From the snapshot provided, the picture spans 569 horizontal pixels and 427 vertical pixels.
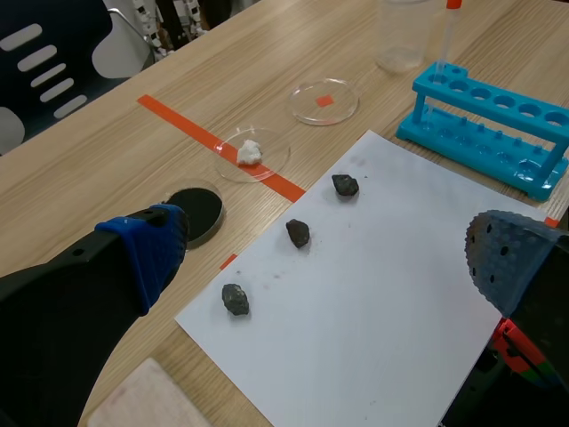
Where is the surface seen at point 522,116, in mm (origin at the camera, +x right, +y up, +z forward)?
(204, 90, 301)

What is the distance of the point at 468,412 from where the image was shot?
0.821ft

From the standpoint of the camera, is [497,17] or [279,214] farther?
[497,17]

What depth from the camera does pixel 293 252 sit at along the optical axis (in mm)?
336

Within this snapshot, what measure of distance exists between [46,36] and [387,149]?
1015mm

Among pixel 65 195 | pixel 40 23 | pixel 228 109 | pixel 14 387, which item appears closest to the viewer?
pixel 14 387

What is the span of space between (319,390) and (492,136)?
31.3 centimetres

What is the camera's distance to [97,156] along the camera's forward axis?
1.506ft

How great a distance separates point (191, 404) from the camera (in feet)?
0.837

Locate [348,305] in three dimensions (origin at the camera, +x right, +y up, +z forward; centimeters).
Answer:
(5.2, -7.3, 29.8)

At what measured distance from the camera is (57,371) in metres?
0.067

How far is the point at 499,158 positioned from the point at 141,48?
176.1 cm

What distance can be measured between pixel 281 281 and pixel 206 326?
0.076 metres

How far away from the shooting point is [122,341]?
0.999 feet

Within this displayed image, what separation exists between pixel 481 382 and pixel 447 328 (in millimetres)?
43

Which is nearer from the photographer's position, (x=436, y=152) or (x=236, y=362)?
(x=236, y=362)

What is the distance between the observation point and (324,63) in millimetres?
517

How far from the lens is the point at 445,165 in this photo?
14.81 inches

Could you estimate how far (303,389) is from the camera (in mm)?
264

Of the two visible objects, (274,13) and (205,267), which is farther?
(274,13)

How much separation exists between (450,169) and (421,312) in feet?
0.551

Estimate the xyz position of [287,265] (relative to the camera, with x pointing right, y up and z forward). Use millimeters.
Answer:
(0, -42, 328)

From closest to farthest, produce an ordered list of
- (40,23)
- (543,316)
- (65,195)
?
(543,316), (65,195), (40,23)
